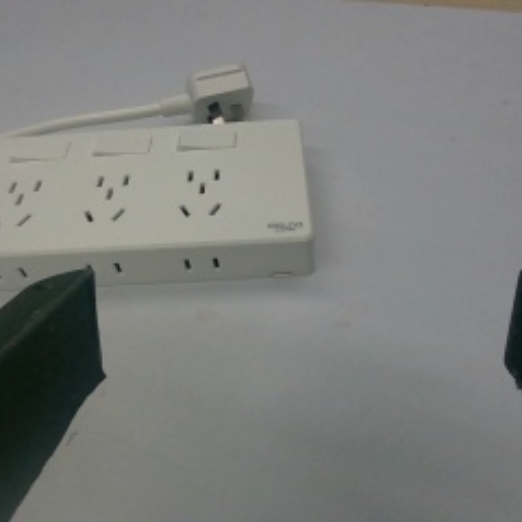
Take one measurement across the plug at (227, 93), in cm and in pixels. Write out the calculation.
Physical size ≈ 3.5 cm
Edge pixels: (192, 102), (252, 88)
Size in pixels = √((252 - 192)² + (102 - 88)²) = 62 px
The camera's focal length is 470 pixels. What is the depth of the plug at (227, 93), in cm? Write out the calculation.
Depth = focal length · physical size / size in pixels = 470 · 3.5 / 62 = 26.5 cm
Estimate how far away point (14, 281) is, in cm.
21.5
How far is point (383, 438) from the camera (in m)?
0.169
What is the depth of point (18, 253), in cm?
20.3
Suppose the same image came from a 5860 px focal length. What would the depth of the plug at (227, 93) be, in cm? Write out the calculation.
Depth = focal length · physical size / size in pixels = 5860 · 3.5 / 62 = 330.8 cm
